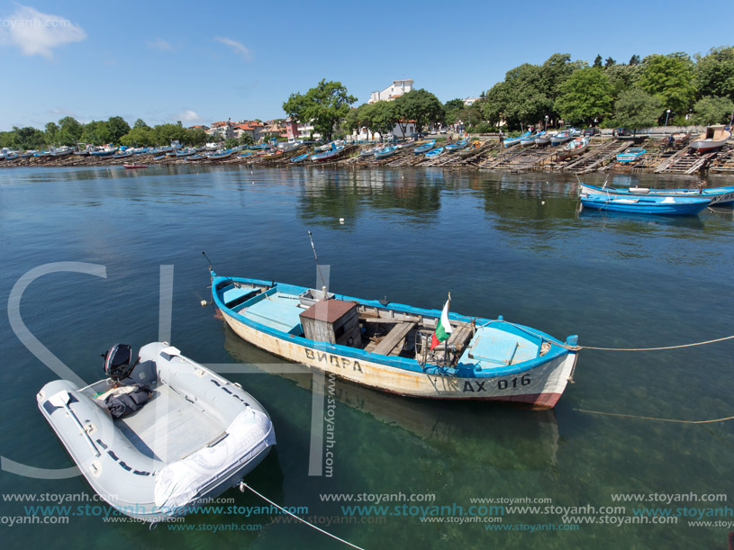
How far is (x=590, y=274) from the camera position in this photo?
22.4m

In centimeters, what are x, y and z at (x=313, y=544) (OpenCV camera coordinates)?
(-129, 648, 838)

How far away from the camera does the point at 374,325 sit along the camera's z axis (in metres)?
15.1

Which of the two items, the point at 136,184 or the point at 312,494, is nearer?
the point at 312,494

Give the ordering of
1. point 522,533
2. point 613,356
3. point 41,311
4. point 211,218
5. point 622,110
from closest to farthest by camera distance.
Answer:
point 522,533 → point 613,356 → point 41,311 → point 211,218 → point 622,110

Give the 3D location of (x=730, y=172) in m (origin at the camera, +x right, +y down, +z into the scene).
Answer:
(53.50, -15.10, 52.51)

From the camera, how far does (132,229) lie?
38076mm

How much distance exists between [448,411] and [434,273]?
12390 millimetres

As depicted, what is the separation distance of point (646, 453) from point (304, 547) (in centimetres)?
993

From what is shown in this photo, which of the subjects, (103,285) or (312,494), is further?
(103,285)

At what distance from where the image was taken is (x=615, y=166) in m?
62.6

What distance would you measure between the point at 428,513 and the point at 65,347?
17.5 metres

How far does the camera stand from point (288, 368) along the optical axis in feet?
47.9

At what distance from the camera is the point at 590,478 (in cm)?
973

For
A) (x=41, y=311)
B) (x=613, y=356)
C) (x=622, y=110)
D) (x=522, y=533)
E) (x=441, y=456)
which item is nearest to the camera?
(x=522, y=533)

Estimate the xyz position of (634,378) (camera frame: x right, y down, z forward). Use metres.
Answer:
(10.04, 3.90, 13.34)

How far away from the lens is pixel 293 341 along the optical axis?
13517 mm

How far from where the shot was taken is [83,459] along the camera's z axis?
889cm

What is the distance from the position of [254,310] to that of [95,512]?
880 cm

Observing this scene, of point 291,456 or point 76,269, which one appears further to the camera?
point 76,269

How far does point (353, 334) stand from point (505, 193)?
143 ft

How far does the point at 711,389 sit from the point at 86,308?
29523 mm

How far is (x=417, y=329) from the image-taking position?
14.3 metres
